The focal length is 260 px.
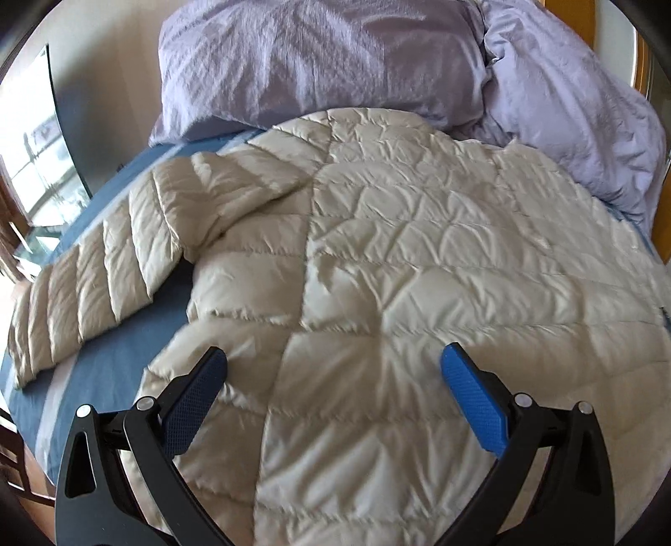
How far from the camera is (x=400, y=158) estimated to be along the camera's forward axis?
0.228 m

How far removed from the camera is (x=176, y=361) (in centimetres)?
10.4

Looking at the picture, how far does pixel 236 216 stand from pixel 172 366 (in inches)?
4.18

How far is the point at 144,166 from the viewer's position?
315 mm

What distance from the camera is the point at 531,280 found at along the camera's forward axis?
13.3cm

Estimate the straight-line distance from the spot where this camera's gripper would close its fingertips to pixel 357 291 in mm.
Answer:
28

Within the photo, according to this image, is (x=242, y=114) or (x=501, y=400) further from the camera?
(x=242, y=114)

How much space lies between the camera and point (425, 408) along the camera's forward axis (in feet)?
0.307

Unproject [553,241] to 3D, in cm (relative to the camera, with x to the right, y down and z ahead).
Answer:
(20.0, -2.9, 17.3)

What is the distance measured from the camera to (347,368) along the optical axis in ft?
0.352

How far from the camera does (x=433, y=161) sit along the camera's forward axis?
0.754 feet

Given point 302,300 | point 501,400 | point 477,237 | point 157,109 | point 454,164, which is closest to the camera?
point 501,400

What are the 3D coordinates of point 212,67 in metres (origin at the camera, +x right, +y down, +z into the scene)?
(-0.187, -0.313, 0.268)

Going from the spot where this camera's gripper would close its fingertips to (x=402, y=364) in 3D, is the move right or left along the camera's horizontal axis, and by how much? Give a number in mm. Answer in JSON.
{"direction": "right", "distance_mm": 30}

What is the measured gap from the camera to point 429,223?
0.166 meters

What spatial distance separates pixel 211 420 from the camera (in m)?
0.089

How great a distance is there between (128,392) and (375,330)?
157mm

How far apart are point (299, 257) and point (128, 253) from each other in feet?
0.471

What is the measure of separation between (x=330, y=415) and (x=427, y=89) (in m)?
0.393

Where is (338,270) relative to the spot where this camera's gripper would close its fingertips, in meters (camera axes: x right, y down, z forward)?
(0.002, -0.036, 0.010)

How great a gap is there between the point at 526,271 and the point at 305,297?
0.144m

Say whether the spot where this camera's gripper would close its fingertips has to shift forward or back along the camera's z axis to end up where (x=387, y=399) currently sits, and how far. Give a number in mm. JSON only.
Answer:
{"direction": "back", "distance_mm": 33}

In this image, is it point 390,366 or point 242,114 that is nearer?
point 390,366

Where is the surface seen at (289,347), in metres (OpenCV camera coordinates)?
(-0.021, 0.034, 0.114)

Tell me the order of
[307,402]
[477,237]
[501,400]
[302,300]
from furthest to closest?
[477,237] > [302,300] > [307,402] > [501,400]

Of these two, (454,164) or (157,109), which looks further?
(157,109)

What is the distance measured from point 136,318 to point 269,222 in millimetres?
122
